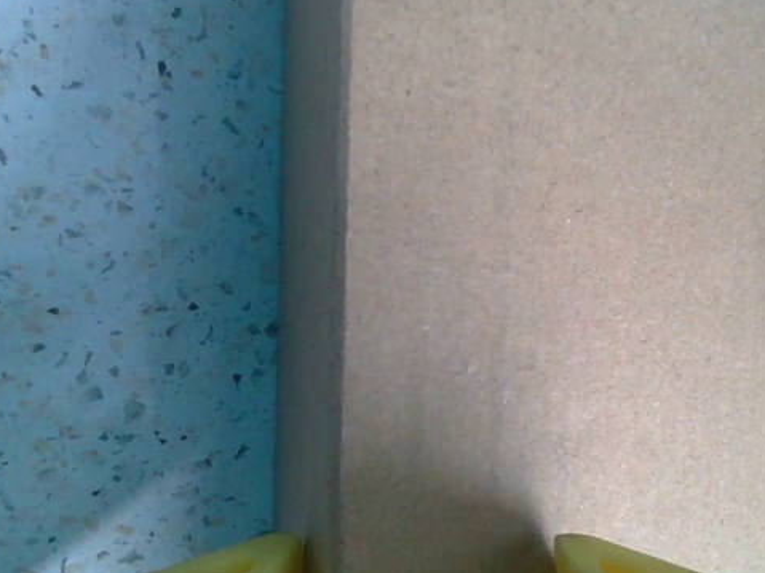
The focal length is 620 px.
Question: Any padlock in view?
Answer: no

